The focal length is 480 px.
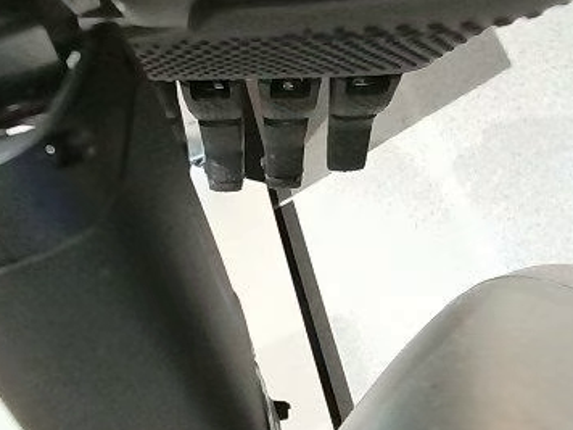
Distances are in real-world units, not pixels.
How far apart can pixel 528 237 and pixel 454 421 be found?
2.050 feet

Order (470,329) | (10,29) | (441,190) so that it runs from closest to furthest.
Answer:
(10,29) → (470,329) → (441,190)

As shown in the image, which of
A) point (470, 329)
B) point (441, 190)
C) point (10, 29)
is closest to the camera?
point (10, 29)

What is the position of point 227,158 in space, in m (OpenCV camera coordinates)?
(-0.021, -0.020, 0.169)

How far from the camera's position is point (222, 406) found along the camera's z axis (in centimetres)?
7.0

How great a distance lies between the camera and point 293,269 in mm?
863

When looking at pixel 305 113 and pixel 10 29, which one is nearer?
pixel 10 29

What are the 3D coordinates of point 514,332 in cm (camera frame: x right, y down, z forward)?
(5.3, 2.8, 11.8)

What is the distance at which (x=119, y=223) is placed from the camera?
5.2 centimetres

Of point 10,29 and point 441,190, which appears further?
point 441,190

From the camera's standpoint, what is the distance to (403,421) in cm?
9.7

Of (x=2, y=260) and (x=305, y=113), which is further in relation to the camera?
(x=305, y=113)

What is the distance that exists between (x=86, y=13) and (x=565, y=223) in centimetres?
68.1

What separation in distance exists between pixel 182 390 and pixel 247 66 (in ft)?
0.190

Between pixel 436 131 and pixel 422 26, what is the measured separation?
0.718 meters

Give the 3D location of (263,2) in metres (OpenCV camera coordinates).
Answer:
(-0.003, -0.025, 0.061)

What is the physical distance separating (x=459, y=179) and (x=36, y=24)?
2.379ft

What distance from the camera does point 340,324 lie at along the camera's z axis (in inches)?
31.30

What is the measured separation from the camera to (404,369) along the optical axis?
0.374ft

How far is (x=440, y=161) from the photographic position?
0.746 meters

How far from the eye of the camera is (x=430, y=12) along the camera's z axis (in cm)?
6.7

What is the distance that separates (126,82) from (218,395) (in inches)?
1.74

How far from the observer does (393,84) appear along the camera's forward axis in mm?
140
